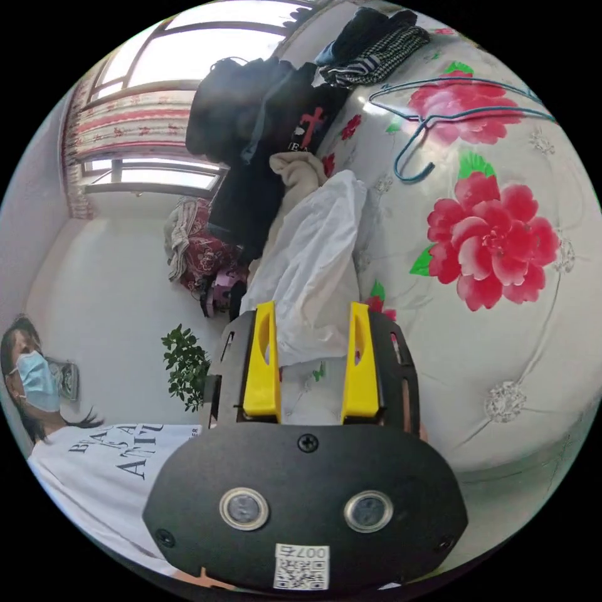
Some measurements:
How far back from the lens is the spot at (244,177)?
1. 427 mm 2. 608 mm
1.
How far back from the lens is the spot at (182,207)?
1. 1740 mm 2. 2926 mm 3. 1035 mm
3.
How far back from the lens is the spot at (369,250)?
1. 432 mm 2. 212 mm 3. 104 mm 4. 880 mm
2.
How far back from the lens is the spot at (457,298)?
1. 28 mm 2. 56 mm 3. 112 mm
3.
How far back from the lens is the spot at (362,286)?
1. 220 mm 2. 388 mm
1.
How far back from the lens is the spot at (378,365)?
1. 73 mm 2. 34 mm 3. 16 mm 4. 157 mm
1.
